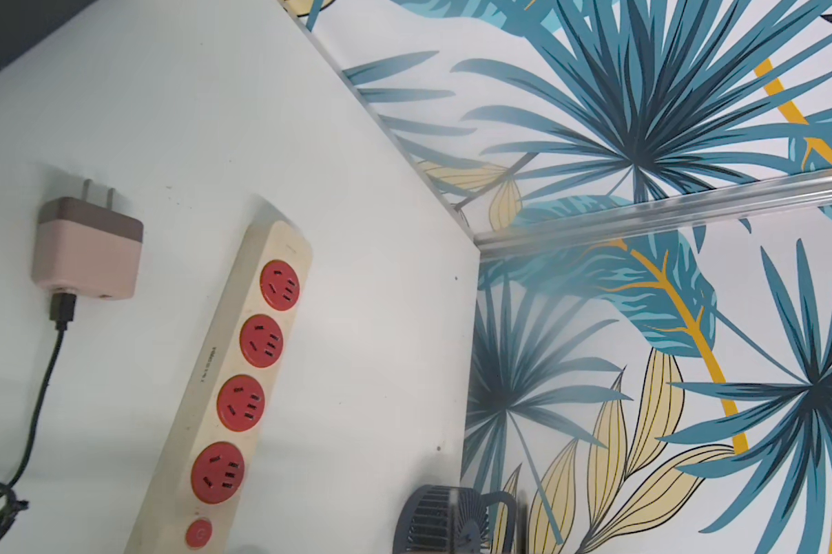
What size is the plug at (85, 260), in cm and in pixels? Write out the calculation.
Real size: about 4.8 cm
Edges: (81, 295), (94, 202)
Size in pixels = sqrt((94 - 81)^2 + (295 - 202)^2) = 94 px
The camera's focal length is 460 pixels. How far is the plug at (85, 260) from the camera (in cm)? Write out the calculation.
Depth = focal length * real size / size in pixels = 460 * 4.8 / 94 = 23.5 cm
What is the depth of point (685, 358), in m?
0.637
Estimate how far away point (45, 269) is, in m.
0.242
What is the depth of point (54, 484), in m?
0.251
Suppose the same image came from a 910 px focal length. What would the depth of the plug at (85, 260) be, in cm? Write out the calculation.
Depth = focal length * real size / size in pixels = 910 * 4.8 / 94 = 46.5 cm
